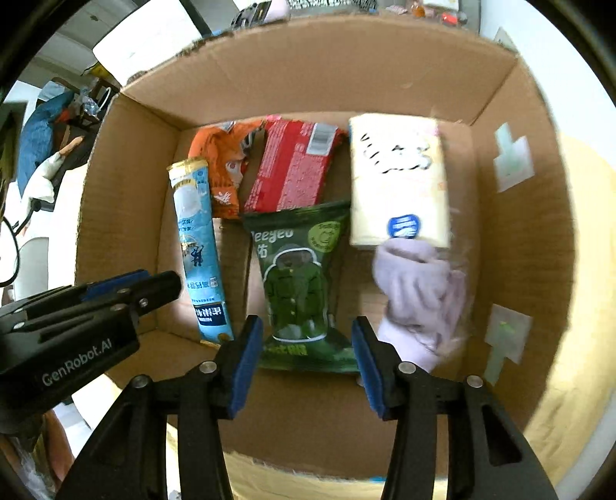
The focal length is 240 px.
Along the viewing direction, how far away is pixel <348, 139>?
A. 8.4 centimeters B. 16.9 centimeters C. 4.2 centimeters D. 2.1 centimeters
B
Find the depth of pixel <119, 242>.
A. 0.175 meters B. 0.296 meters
A
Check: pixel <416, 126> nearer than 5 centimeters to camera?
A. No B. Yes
A
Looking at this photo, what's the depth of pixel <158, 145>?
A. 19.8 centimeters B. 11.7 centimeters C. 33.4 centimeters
A
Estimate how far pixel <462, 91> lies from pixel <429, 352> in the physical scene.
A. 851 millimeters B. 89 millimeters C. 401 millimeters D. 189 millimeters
D
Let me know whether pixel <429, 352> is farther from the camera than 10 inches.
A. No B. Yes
A
